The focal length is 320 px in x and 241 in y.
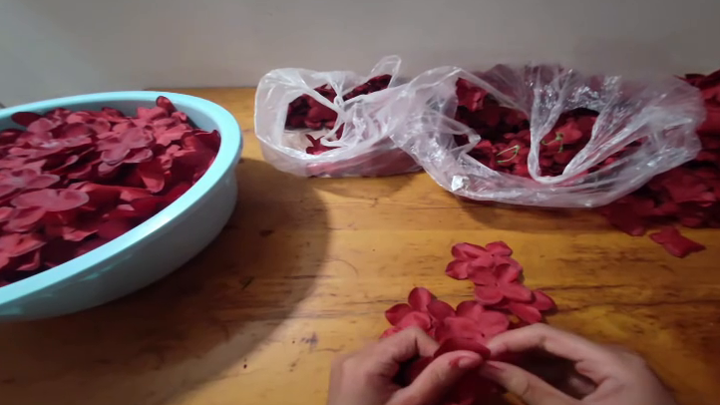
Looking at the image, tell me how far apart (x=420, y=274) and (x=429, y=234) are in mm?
60

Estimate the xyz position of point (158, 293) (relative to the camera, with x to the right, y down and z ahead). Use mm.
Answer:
(-186, 113, 310)

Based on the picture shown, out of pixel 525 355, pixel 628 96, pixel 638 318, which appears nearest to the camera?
pixel 525 355

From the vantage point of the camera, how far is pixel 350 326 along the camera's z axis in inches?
10.38

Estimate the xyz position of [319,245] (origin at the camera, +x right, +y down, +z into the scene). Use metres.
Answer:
(-0.041, 0.060, 0.335)

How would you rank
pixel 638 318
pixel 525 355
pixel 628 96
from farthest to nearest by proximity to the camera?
pixel 628 96
pixel 638 318
pixel 525 355

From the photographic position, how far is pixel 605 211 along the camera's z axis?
32.3cm

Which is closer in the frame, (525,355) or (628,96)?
(525,355)

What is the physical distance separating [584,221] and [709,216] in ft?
0.396

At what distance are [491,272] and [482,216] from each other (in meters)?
0.092

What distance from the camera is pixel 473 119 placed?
42.5 centimetres

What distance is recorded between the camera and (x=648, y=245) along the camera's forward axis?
0.953ft

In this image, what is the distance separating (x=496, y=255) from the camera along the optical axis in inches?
11.56

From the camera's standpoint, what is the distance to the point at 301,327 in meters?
0.269

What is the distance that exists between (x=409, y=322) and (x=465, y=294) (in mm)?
61

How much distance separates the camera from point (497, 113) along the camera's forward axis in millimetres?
417

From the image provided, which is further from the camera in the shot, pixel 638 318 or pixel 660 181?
pixel 660 181

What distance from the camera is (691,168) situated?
31.0 cm

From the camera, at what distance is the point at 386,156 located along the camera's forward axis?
15.52 inches

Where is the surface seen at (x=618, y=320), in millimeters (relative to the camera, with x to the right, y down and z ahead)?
(216, 130, 241)

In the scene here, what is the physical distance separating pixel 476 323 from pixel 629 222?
0.230 m

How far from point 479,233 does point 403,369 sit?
20.1 cm
